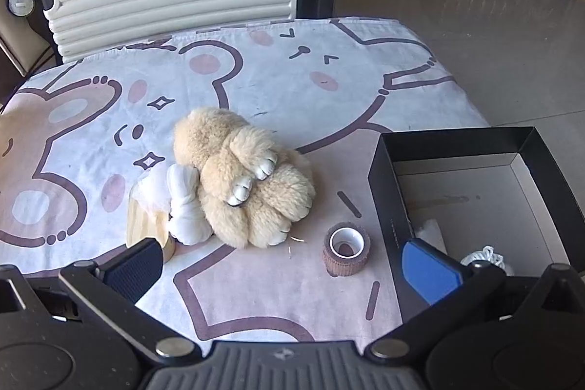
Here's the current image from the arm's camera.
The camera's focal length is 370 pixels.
- To slide the black box near (493, 187) toward the centre of the photo, which side of it should you push on, left or right?
- right
- Should the camera pan right to bring the black box near (493, 187) to the centre of the shot?
- yes
- If crop_x is updated from the tape roll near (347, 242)'s center x to the beige plush toy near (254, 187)'s center x, does the crop move toward the right or left?
- left
- Someone meant to say 'the left one' of the tape roll and the beige plush toy, as the camera sees them, but said 'the right one' by mistake. Which did they intend, the beige plush toy or the tape roll?
- the beige plush toy
- If the ratio of the length of the beige plush toy to the length of the tape roll were reported as greater than 1, would that be an error?
- no
